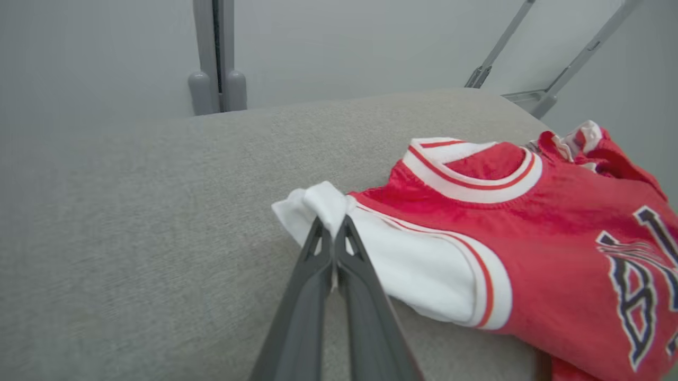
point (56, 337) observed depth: 11.5 centimeters
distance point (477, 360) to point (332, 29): 62.5 centimeters
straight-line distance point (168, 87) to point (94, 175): 38.6 centimeters
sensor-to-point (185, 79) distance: 48.0 centimeters
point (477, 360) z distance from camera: 16.3 centimeters
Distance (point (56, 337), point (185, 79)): 49.6 centimeters
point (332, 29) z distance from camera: 55.4 centimeters
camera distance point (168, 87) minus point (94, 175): 29.8 centimeters
